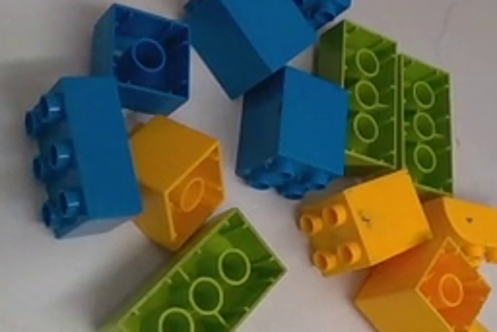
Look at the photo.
Query: Could you tell me how long the lime green brick at (426, 119) is in the real world? Answer in a sentence.
Result: My estimate is 2.4 inches.
Query: If I'm looking through this camera, how far away is the blue brick at (76, 125)? Tell me briefly.
Result: About 9.6 inches.
